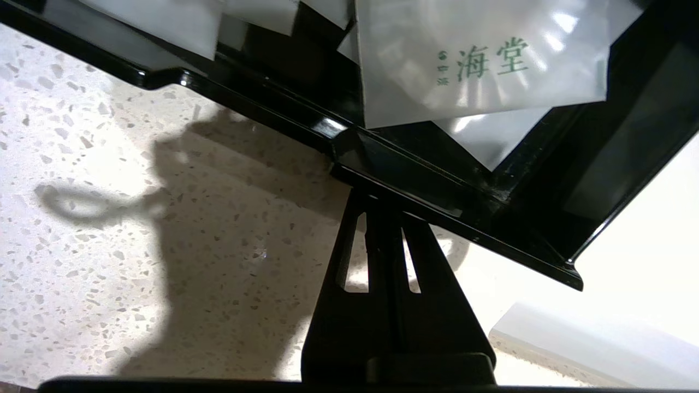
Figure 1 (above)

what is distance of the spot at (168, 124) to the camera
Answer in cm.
13.8 cm.
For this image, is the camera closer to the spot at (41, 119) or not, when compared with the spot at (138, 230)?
Yes.
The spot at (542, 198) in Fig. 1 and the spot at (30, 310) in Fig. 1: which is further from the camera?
The spot at (30, 310) in Fig. 1.
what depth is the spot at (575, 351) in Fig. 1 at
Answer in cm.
22.3 cm.
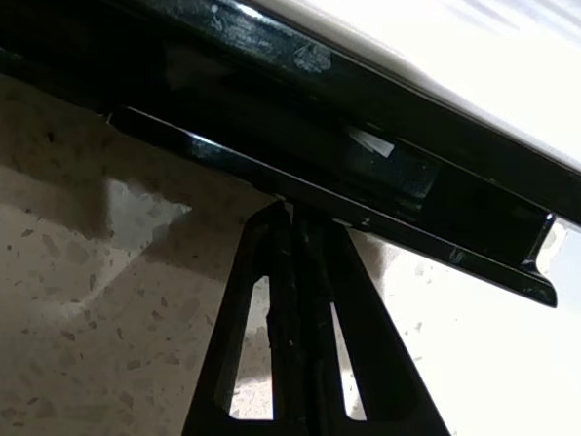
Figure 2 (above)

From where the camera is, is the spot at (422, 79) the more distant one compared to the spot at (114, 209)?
No.
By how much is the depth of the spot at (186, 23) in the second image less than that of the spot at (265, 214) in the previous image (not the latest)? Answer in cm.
7.4 cm.
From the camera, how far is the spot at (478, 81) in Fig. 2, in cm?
9.8 cm.
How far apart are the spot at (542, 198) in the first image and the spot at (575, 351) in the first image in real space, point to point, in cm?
15.7 cm.
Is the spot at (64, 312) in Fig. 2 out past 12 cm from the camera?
Yes.
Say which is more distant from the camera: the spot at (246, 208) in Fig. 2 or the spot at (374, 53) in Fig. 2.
The spot at (246, 208) in Fig. 2.
